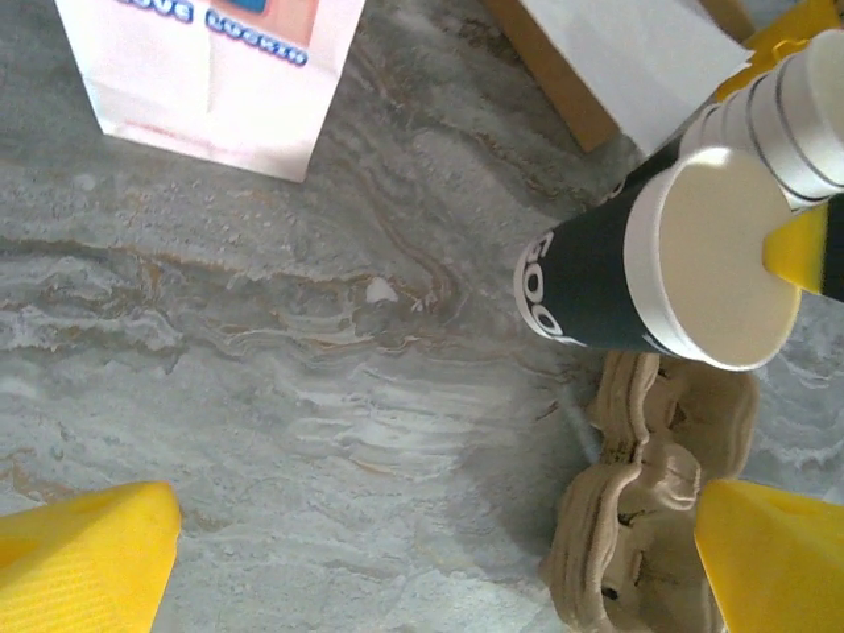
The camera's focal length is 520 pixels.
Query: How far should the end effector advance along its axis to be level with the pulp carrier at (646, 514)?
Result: 17.8 cm
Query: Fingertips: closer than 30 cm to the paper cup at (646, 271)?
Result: yep
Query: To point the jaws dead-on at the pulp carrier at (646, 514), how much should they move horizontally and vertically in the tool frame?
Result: right: 13.8 cm, down: 18.7 cm
